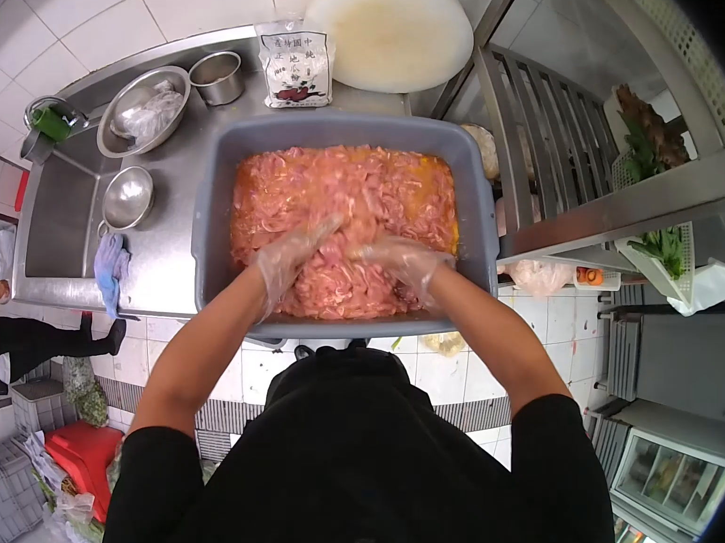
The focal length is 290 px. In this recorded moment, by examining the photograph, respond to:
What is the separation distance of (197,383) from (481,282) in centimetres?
46.7

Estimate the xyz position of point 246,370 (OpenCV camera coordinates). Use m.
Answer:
(-0.586, 0.503, 1.332)

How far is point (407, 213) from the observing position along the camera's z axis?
1.811 feet

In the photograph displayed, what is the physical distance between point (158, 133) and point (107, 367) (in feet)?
5.282

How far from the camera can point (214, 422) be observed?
1.289 metres

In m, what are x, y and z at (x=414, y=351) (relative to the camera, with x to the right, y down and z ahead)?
(0.278, 0.415, 1.452)

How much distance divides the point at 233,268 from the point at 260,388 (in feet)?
3.413

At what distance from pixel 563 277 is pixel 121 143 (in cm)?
127.0

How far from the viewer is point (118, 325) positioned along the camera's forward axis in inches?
48.19

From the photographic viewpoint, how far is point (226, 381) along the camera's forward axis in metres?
1.325

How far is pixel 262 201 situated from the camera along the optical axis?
0.516m

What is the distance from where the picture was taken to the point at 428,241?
1.816ft

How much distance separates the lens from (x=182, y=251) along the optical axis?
0.560 m

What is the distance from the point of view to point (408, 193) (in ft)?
1.797

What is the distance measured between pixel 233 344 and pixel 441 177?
49.0 cm

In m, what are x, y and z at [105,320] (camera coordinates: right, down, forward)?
(-1.535, 0.276, 1.208)

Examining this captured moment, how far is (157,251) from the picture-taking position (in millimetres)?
553
